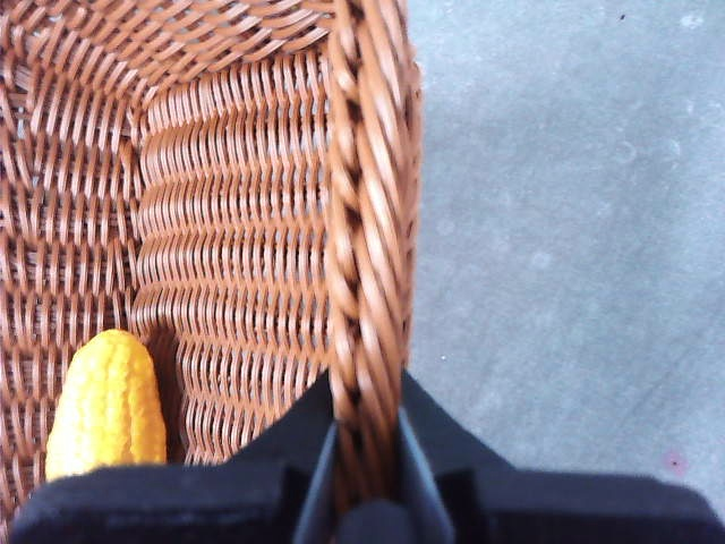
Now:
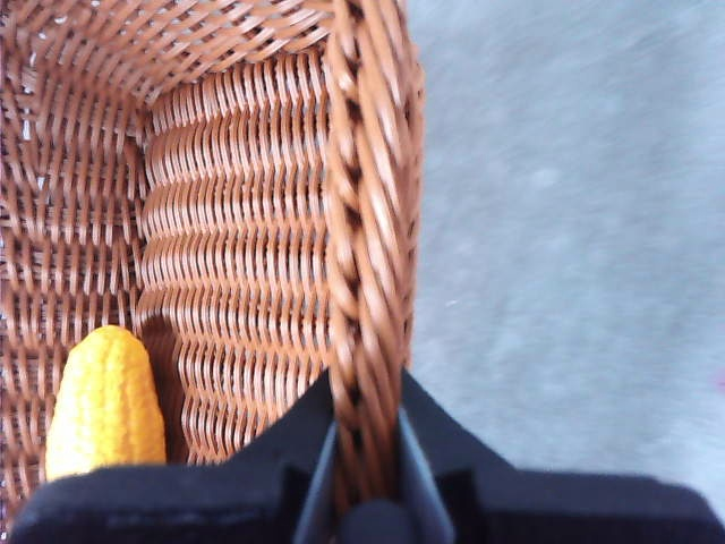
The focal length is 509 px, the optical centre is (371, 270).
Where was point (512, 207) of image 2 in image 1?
[507, 281]
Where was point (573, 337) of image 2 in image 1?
[548, 403]
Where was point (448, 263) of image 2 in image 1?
[443, 321]
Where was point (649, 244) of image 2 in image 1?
[621, 330]
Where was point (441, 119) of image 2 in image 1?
[453, 194]
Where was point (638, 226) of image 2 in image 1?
[613, 313]
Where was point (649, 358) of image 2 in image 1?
[612, 431]
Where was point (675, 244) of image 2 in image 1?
[643, 333]
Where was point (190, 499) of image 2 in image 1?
on the gripper
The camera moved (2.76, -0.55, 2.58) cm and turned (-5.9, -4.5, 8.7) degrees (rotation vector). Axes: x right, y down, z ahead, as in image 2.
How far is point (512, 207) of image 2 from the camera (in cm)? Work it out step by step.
Match in image 1: (507, 281)
Lens distortion: small
With the camera's turn undone = (507, 281) rotated by (5.9, 4.5, -8.7) degrees = (548, 204)
Disparity in x = 548 - 512 = 36 px
Pixels from centre = 548 - 371 = 177 px
Depth = (focal length * move right - pixels from centre * move ahead) / disparity = (509 * 2.76 - 177 * 2.58) / 36 = (1404.84 - 456.66) / 36 = 948.18 / 36 = 26.3 cm
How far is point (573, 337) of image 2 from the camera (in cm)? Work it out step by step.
Match in image 1: (548, 403)
Lens distortion: small
With the camera's turn undone = (548, 403) rotated by (5.9, 4.5, -8.7) degrees = (605, 320)
Disparity in x = 605 - 573 = 32 px
Pixels from centre = 605 - 371 = 234 px
Depth = (focal length * move right - pixels from centre * move ahead) / disparity = (509 * 2.76 - 234 * 2.58) / 32 = (1404.84 - 603.72) / 32 = 801.12 / 32 = 25.0 cm
